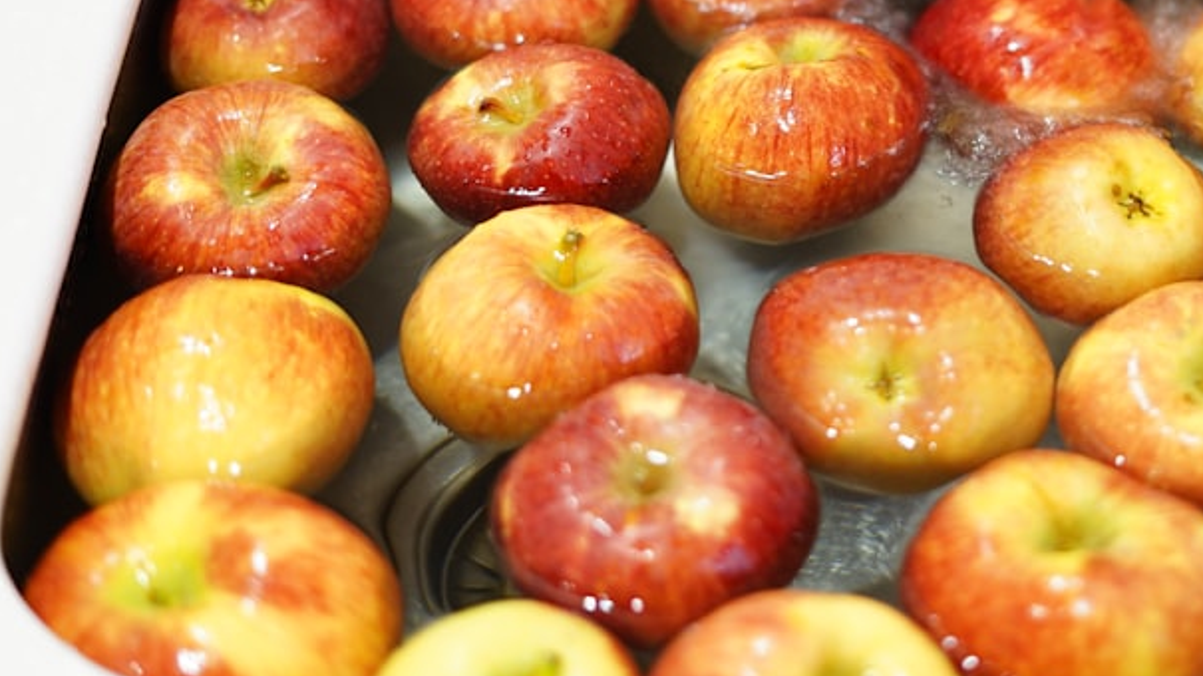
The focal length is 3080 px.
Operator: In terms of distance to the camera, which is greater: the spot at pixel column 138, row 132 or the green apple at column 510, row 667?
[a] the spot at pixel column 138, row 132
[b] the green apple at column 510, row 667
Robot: [a]
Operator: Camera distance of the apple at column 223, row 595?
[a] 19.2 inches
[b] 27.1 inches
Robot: [b]
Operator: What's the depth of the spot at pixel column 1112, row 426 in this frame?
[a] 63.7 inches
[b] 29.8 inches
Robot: [b]
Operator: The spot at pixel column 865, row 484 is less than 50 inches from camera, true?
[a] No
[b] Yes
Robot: [b]
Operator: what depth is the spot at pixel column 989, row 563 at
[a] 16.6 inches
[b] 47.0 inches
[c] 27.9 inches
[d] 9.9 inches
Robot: [c]
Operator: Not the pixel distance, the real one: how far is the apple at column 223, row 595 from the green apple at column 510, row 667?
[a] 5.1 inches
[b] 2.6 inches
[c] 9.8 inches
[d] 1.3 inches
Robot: [b]
